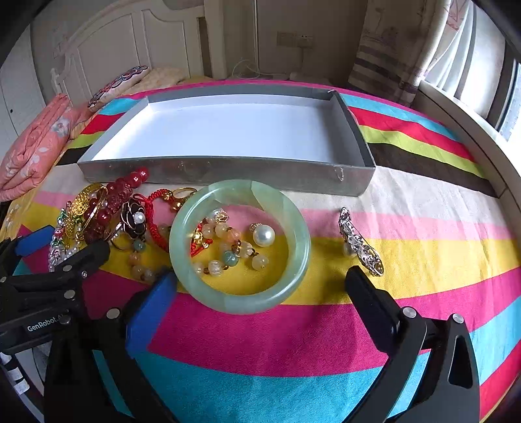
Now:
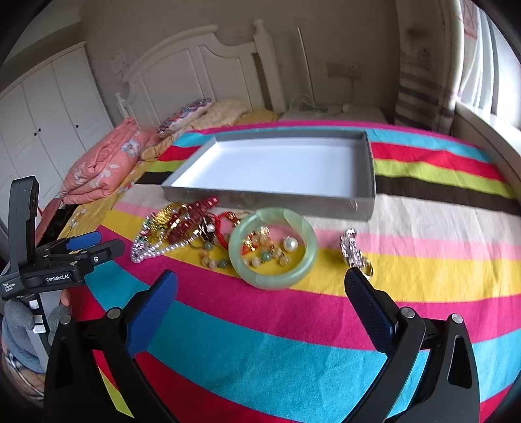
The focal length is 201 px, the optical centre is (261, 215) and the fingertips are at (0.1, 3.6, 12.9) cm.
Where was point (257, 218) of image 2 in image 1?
[209, 198]
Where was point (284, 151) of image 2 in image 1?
[233, 109]
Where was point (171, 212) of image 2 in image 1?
[89, 198]
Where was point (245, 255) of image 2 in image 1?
[195, 256]
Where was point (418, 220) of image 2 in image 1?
[411, 195]
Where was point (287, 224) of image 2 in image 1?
[256, 203]
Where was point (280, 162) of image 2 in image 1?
[229, 121]
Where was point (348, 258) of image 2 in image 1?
[351, 249]
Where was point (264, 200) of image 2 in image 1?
[214, 169]
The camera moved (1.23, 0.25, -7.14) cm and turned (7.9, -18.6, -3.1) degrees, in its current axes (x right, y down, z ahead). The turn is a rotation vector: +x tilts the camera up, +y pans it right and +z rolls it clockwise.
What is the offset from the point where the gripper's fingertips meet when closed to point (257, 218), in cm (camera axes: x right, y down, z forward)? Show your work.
In image 1: (209, 198)
Lens distortion: small
With the camera's turn undone = (209, 198) rotated by (-7.9, 18.6, 3.1) degrees = (276, 225)
Parallax in x = 276 − 257 = 19 px
Pixels from centre = 276 − 261 = 15 px
Depth = (focal length × move right − pixels from centre × move ahead) / parallax = (201 × 1.23 − 15 × (-7.14)) / 19 = (247.23 − (-107.1)) / 19 = 354.33 / 19 = 18.6 cm
Right of the camera = (x − centre x) × depth / focal length = (257 − 261) × 18.6 / 201 = -0.4 cm
Down from the camera = (y − centre y) × depth / focal length = (218 − 215) × 18.6 / 201 = 0.3 cm
From the fingertips = (right, down, depth) − fingertips = (-0.4, 0.3, 18.6) − (0.1, 3.6, 12.9) = (-0.5, -3.3, 5.7) cm
Is that point where the fingertips would close? no
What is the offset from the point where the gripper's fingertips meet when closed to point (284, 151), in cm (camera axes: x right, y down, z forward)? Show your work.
In image 1: (233, 109)
Lens distortion: too large to triangulate
Estimated depth ≈ 32.5 cm
Right of the camera ≈ 3.8 cm
Down from the camera ≈ -10.7 cm
From the fingertips = (right, down, depth) − fingertips = (3.8, -10.7, 32.5) − (0.1, 3.6, 12.9) = (3.7, -14.3, 19.6) cm
Is that point where the fingertips would close? no
